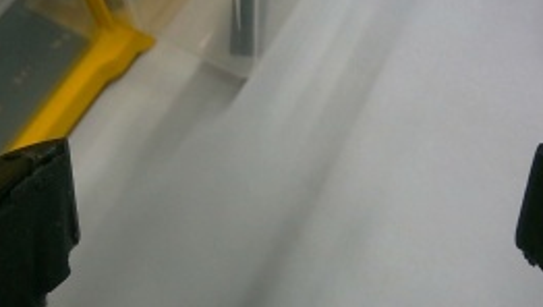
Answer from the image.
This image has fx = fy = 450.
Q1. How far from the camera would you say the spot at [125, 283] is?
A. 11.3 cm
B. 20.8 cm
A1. B

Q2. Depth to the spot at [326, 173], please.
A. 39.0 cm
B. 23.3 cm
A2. B

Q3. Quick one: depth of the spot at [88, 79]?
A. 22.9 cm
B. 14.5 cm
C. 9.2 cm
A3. A

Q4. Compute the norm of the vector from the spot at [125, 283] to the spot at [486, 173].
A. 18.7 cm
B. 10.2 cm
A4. A

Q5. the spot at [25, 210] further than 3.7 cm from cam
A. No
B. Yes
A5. B

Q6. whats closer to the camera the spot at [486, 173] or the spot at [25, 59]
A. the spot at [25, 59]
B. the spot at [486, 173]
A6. A

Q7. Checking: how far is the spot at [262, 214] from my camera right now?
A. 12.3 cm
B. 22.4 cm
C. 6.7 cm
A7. B

